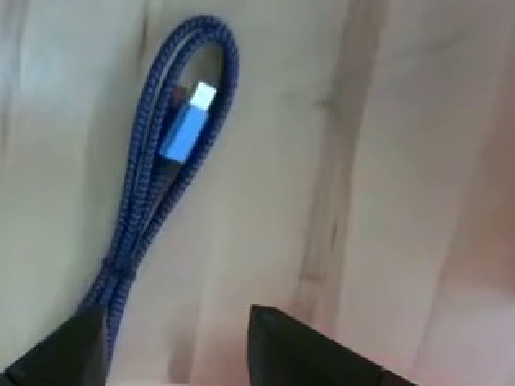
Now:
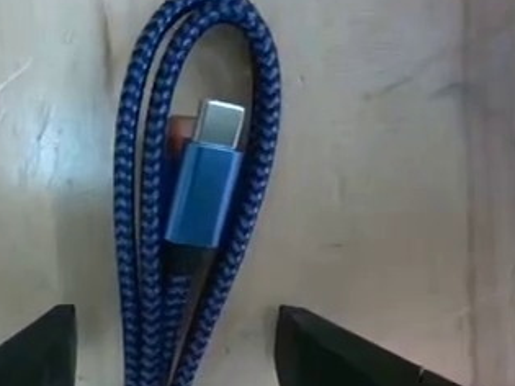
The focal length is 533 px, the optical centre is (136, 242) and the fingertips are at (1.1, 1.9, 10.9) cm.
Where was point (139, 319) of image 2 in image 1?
[133, 196]
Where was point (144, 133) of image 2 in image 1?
[160, 92]
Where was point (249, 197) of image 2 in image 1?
[207, 140]
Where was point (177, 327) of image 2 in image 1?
[152, 205]
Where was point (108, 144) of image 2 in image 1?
[132, 89]
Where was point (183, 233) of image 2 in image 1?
[169, 152]
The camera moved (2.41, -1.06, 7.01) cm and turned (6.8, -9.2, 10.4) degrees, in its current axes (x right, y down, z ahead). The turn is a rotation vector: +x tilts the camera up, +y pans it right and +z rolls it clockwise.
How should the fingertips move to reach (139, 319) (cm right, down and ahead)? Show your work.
In image 1: (133, 196)
Lens distortion: small
Corrected for the turn = (133, 196) rotated by (-6.8, 9.2, -10.4) degrees = (216, 252)
Disparity in x = 216 − 139 = 77 px
Pixels from centre = 216 − 136 = 80 px
Depth = (focal length × move right − pixels from centre × move ahead) ÷ disparity = (533 × 2.41 − 80 × 7.01) ÷ 77 = (1284.53 − 560.8) ÷ 77 = 723.73 ÷ 77 = 9.4 cm
Right of the camera = (x − centre x) × depth ÷ focal length = (139 − 136) × 9.4 ÷ 533 = 0.1 cm
Down from the camera = (y − centre y) × depth ÷ focal length = (319 − 242) × 9.4 ÷ 533 = 1.4 cm
Offset = (right, down, depth) − fingertips = (0.1, 1.4, 9.4) − (1.1, 1.9, 10.9) = (-1.0, -0.5, -1.5) cm
Is that point where the fingertips would close? maybe
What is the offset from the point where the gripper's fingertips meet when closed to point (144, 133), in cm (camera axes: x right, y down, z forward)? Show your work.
In image 1: (160, 92)
Lens distortion: small
Corrected for the turn = (160, 92) rotated by (-6.8, 9.2, -10.4) degrees = (223, 147)
Disparity in x = 223 − 144 = 79 px
Pixels from centre = 223 − 136 = 87 px
Depth = (focal length × move right − pixels from centre × move ahead) ÷ disparity = (533 × 2.41 − 87 × 7.01) ÷ 79 = (1284.53 − 609.87) ÷ 79 = 674.66 ÷ 79 = 8.5 cm
Right of the camera = (x − centre x) × depth ÷ focal length = (144 − 136) × 8.5 ÷ 533 = 0.1 cm
Down from the camera = (y − centre y) × depth ÷ focal length = (133 − 242) × 8.5 ÷ 533 = -1.7 cm
Offset = (right, down, depth) − fingertips = (0.1, -1.7, 8.5) − (1.1, 1.9, 10.9) = (-1.0, -3.6, -2.4) cm
Is that point where the fingertips would close? no
